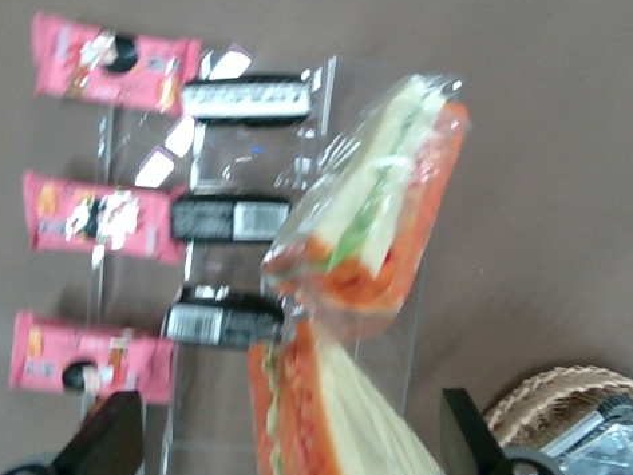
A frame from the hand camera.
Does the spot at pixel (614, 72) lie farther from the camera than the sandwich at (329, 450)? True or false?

True

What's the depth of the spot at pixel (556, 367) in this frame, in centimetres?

50.3 centimetres

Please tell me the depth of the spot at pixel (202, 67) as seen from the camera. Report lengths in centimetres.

37.9 centimetres

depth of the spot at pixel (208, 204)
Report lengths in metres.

0.309 metres

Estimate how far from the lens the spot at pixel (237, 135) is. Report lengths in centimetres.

44.1 centimetres

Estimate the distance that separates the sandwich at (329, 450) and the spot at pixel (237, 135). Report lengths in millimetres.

285 millimetres

